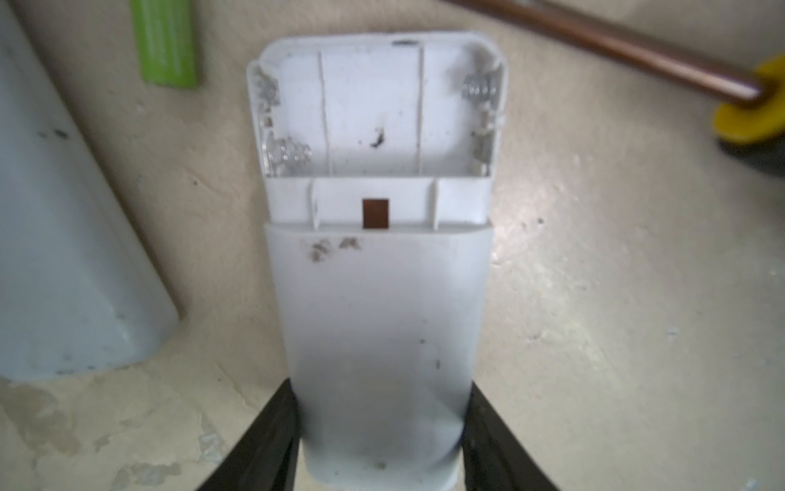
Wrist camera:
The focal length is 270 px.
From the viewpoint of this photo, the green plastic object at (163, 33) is 5.6 cm away.
